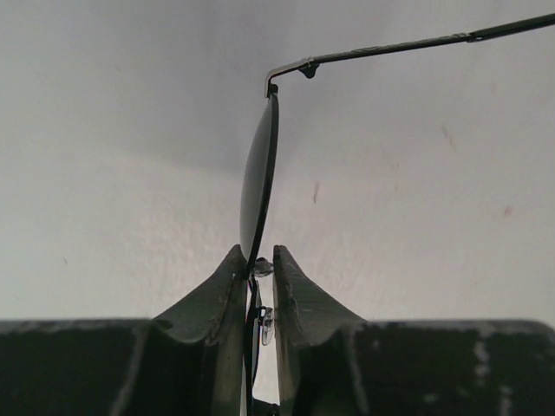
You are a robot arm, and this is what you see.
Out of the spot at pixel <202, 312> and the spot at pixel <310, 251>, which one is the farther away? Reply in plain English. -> That's the spot at pixel <310, 251>.
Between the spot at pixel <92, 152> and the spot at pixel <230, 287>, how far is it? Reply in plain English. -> Approximately 4.0 inches.
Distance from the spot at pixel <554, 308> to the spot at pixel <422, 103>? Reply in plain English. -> They're about 6.7 inches apart.
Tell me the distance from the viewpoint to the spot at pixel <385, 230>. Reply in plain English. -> Around 7.7 inches.
